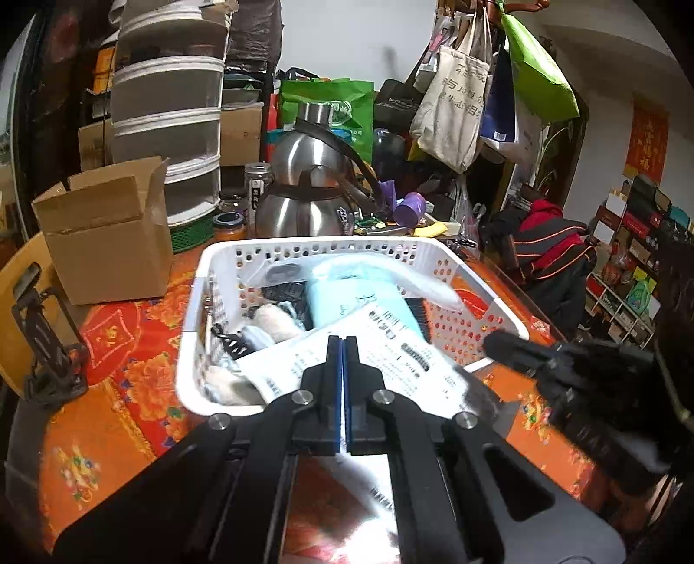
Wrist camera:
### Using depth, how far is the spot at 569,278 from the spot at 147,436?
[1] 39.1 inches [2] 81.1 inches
1

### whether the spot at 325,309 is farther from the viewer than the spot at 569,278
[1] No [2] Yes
1

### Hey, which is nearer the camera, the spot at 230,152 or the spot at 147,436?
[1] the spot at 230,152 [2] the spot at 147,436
2

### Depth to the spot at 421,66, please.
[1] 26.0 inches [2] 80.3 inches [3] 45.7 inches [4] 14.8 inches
1

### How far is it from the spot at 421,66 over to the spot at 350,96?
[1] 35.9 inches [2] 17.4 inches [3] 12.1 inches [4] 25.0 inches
3

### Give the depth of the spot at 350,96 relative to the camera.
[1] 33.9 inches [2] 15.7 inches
1

